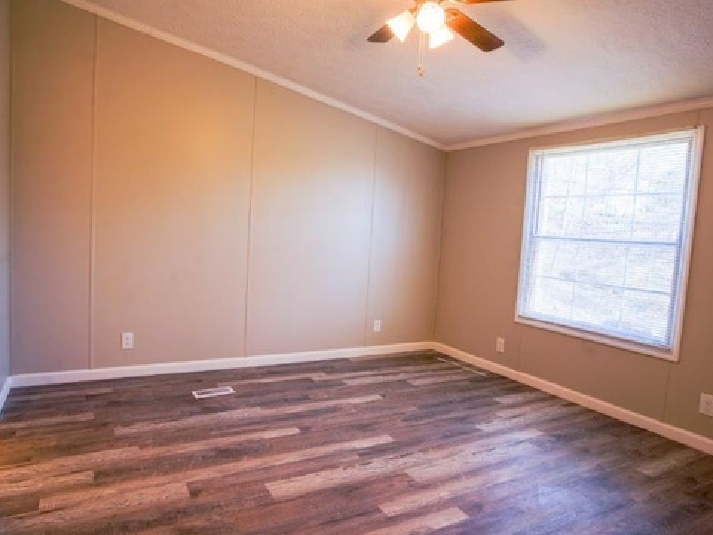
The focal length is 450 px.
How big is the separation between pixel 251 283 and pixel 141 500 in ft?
7.45

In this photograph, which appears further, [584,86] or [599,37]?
[584,86]

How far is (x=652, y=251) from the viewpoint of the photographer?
3443 millimetres

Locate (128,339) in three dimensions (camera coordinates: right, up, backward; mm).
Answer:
(-1892, -597, -3623)

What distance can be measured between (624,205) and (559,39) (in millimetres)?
1525

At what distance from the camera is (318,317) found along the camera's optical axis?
179 inches

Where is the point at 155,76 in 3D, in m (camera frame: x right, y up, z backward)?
(-1.63, 1.55, -3.56)

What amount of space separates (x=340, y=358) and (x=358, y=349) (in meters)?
0.26

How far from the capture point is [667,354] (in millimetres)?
3342

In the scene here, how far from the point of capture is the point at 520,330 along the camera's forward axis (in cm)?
437

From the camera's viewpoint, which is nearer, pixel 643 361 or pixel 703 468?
pixel 703 468

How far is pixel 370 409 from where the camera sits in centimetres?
341

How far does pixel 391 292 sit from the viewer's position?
501 centimetres

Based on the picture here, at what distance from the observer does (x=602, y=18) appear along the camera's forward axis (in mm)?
2435

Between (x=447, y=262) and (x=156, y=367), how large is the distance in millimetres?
3220

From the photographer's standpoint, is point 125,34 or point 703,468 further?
point 125,34

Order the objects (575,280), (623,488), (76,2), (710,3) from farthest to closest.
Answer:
1. (575,280)
2. (76,2)
3. (623,488)
4. (710,3)

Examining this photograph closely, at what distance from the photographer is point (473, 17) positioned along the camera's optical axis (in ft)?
8.46

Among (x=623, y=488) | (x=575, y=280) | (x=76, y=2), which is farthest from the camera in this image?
(x=575, y=280)

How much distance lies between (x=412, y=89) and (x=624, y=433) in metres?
3.06

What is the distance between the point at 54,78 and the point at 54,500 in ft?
9.43

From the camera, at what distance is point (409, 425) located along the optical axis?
10.4 feet

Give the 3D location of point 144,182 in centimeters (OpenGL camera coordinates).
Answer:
(-173, 70, -357)
